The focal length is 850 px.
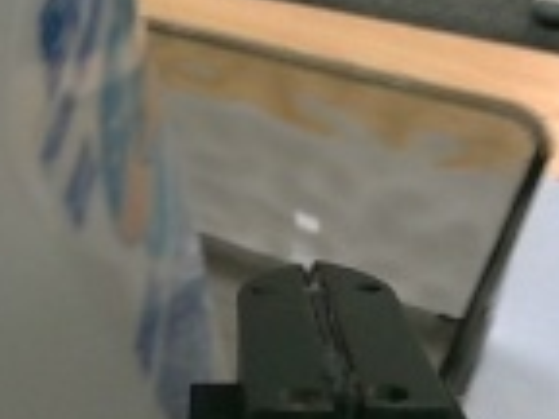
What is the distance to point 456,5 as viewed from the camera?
4.576 feet

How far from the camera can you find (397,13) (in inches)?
54.85

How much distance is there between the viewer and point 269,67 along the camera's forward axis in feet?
0.642

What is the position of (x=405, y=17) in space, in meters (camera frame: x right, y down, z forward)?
(0.198, -0.303, 1.387)

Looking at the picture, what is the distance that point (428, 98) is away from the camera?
0.597 ft

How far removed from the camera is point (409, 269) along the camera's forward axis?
22.3 centimetres

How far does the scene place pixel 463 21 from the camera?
1.365 m

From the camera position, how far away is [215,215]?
246 mm

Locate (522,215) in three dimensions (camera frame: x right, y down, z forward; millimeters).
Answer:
(44, 1, 156)

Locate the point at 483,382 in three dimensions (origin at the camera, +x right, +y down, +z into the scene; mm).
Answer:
(52, 45, 217)

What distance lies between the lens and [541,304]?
0.232 m

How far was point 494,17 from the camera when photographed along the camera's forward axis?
4.482 feet

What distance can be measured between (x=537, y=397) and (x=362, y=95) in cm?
9.0
